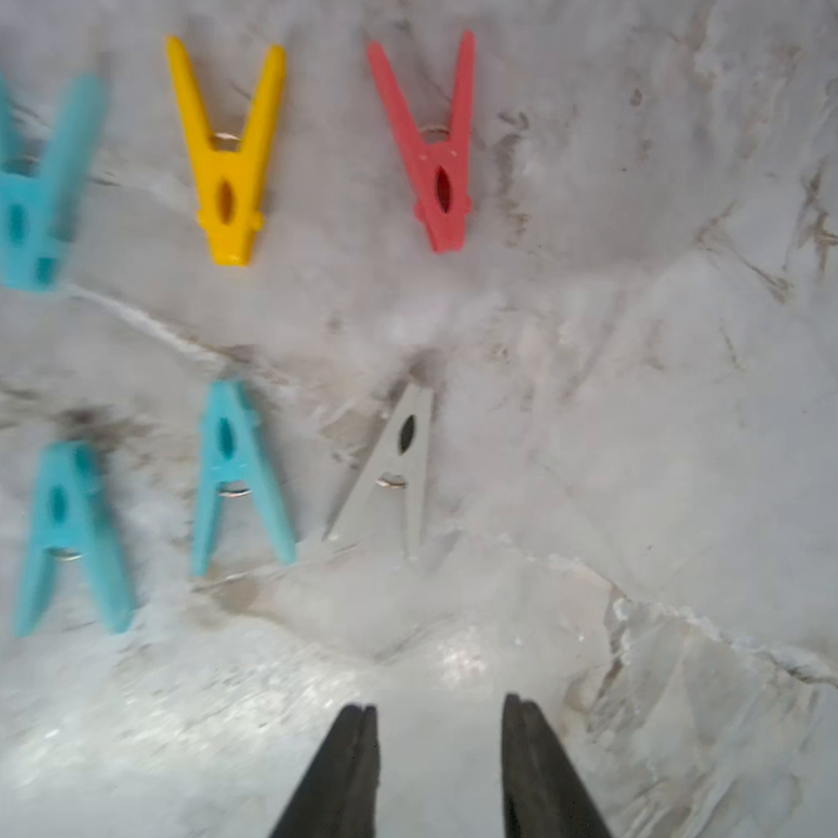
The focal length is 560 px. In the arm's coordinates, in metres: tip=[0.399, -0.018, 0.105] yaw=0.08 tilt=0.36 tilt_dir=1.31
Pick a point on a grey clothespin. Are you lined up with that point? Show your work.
Grey clothespin: at (395, 467)
Where the gripper would land: (411, 543)
Gap right in the image ~ -0.006 m
Gap up in the image ~ 0.025 m
Image right, in the arm's axes = (cos(yaw), sin(yaw)) = (cos(0.08), sin(0.08)) = (0.997, 0.080)
Image up, in the arm's axes = (-sin(yaw), cos(yaw)) = (-0.080, 0.997)
Move = gap right * image right + gap up * image up = -0.006 * (0.997, 0.080) + 0.025 * (-0.080, 0.997) = (-0.008, 0.024) m
Goal = tip + move = (0.399, -0.018) + (-0.008, 0.024) = (0.391, 0.006) m
Length of the move = sqrt((-0.008)**2 + 0.024**2) = 0.025 m
Lined up (within 0.02 m)? 0.025 >= 0.02, so no
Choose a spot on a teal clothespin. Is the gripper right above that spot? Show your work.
Teal clothespin: at (229, 435)
Where the gripper would land: (411, 543)
Gap right in the image ~ -0.054 m
Gap up in the image ~ 0.035 m
Image right, in the arm's axes = (cos(yaw), sin(yaw)) = (cos(0.08), sin(0.08)) = (0.997, 0.080)
Image up, in the arm's axes = (-sin(yaw), cos(yaw)) = (-0.080, 0.997)
Move = gap right * image right + gap up * image up = -0.054 * (0.997, 0.080) + 0.035 * (-0.080, 0.997) = (-0.057, 0.031) m
Goal = tip + move = (0.399, -0.018) + (-0.057, 0.031) = (0.342, 0.013) m
Length of the move = sqrt((-0.057)**2 + 0.031**2) = 0.065 m
Lined up (within 0.02 m)? 0.065 >= 0.02, so no
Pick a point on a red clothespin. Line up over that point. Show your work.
Red clothespin: at (433, 162)
Where the gripper would land: (411, 543)
Gap right in the image ~ 0.005 m
Gap up in the image ~ 0.108 m
Image right, in the arm's axes = (cos(yaw), sin(yaw)) = (cos(0.08), sin(0.08)) = (0.997, 0.080)
Image up, in the arm's axes = (-sin(yaw), cos(yaw)) = (-0.080, 0.997)
Move = gap right * image right + gap up * image up = 0.005 * (0.997, 0.080) + 0.108 * (-0.080, 0.997) = (-0.004, 0.108) m
Goal = tip + move = (0.399, -0.018) + (-0.004, 0.108) = (0.395, 0.090) m
Length of the move = sqrt((-0.004)**2 + 0.108**2) = 0.108 m
Lined up already (within 0.02 m)? 0.108 >= 0.02, so no
